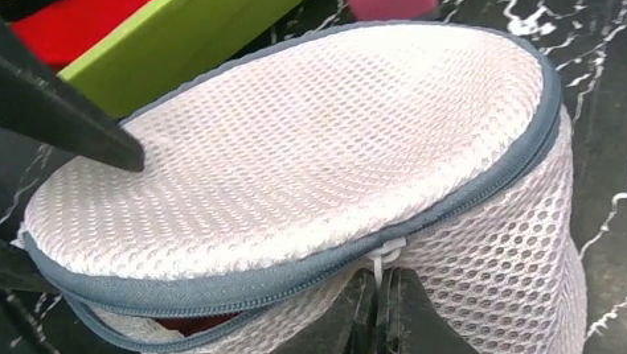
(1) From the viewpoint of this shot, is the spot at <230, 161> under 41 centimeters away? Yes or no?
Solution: yes
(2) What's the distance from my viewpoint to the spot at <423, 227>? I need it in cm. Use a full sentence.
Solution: The range from the camera to the spot at <423, 227> is 13.4 centimeters.
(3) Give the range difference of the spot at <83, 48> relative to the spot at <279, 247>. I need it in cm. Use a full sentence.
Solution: The extra depth of the spot at <83, 48> over the spot at <279, 247> is 23.9 centimeters.
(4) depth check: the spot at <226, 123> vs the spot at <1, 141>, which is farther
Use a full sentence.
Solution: Ranking the spot at <226, 123> and the spot at <1, 141> by depth, the farther comes out as the spot at <1, 141>.
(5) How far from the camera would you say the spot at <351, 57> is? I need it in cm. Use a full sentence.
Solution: In this image, the depth of the spot at <351, 57> is roughly 22.4 centimeters.
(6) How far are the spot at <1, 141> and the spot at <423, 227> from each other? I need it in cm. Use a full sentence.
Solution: The direct distance between the spot at <1, 141> and the spot at <423, 227> works out to 41.4 centimeters.
